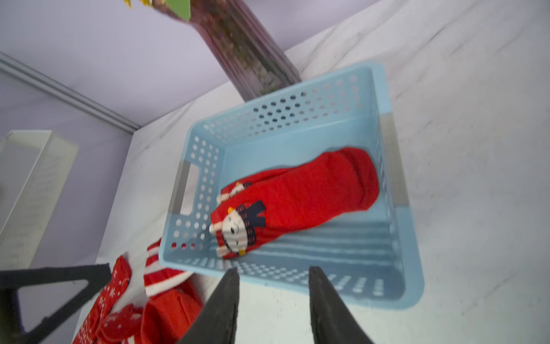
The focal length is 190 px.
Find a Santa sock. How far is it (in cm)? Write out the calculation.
Location: (331, 187)
Edges: (210, 230), (375, 170)
Size in the image = sqrt((375 - 210)^2 + (230 - 170)^2) = 176 px
True size: about 25.7 cm
Distance from the camera = focal length * true size / size in the image = 190 * 25.7 / 176 = 27.7 cm
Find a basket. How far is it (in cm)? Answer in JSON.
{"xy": [331, 112], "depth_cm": 27.9}
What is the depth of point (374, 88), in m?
0.207
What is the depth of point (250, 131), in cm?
33.7
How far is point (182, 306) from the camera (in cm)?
28.1
